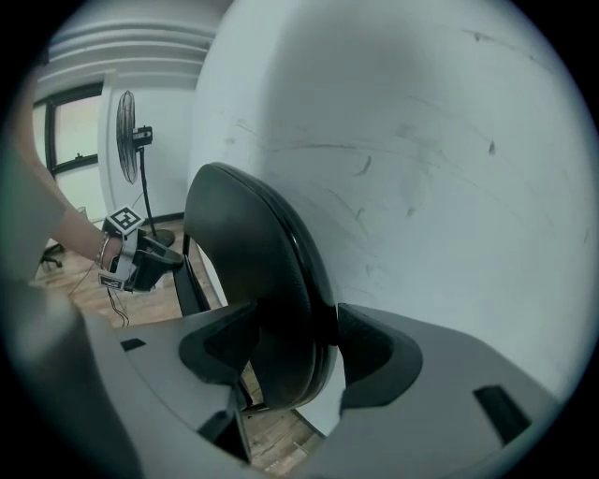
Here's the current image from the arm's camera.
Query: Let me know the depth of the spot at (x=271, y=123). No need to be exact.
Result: 15 cm
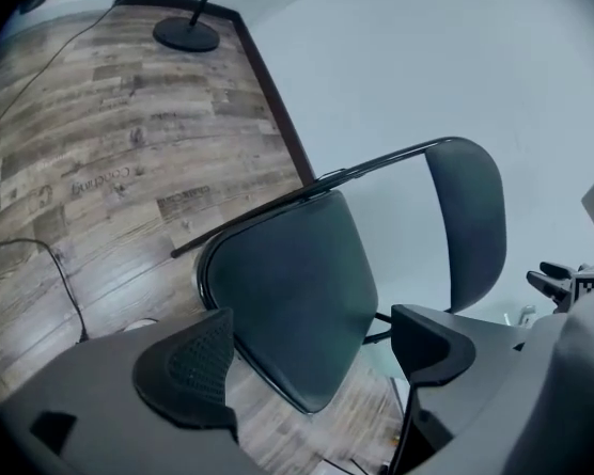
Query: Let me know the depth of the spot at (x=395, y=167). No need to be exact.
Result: 54 cm
